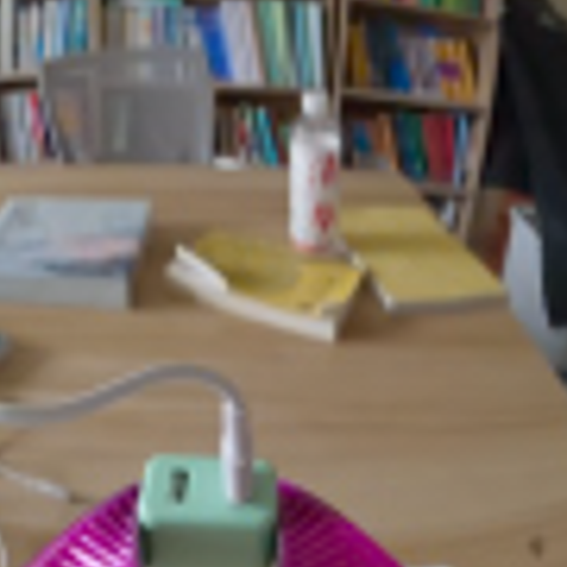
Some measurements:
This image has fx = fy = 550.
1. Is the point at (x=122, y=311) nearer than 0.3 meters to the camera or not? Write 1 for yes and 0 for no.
0
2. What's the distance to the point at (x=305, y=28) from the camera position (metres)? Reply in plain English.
Depth: 1.8 meters.
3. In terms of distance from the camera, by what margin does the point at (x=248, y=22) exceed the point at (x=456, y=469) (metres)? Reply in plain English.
1.3 meters more distance.
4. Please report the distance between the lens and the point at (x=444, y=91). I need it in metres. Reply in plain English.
Close to 2.0 meters.
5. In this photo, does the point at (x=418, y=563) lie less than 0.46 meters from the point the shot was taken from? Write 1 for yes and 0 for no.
1
